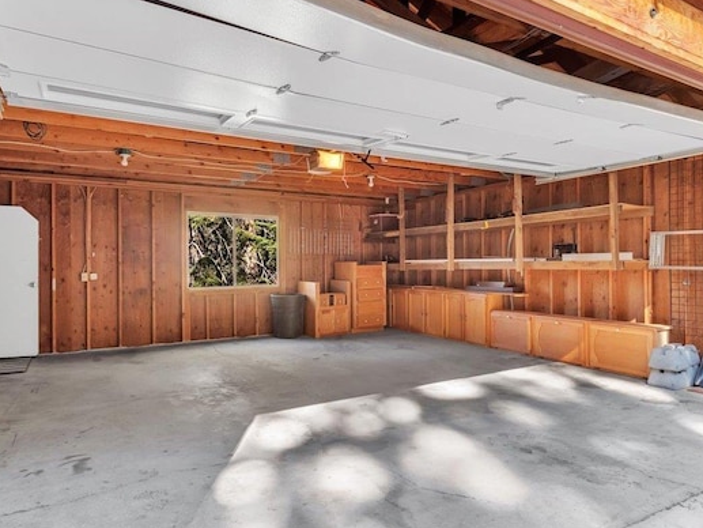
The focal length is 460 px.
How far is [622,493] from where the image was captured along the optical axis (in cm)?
243

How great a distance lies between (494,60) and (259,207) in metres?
6.56

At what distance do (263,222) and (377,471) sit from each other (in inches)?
259

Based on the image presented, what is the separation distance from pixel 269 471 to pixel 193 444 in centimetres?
76

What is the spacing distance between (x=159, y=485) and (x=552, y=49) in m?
3.47

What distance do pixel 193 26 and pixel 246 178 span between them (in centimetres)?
497

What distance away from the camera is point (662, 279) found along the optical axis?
5114 millimetres

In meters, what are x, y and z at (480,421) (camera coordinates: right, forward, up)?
(1.00, 3.56, -1.21)

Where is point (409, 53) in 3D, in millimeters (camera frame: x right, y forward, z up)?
(244, 1917, 873)

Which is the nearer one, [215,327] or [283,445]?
[283,445]

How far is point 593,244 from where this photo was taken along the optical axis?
5.89m

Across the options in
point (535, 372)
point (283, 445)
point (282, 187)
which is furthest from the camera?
point (282, 187)

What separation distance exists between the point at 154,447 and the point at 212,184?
4.93m

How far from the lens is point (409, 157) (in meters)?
4.36

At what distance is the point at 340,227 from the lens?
29.7 ft

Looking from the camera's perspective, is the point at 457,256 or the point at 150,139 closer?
the point at 150,139

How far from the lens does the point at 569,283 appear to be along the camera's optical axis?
6.15 meters

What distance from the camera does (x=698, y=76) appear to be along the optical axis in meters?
2.08

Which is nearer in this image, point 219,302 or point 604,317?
point 604,317

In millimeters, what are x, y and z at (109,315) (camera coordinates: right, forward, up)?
(-3604, 7072, -757)

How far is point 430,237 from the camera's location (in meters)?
8.79

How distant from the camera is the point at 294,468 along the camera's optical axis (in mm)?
2814

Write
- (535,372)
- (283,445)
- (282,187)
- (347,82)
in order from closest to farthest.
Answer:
(347,82) < (283,445) < (535,372) < (282,187)
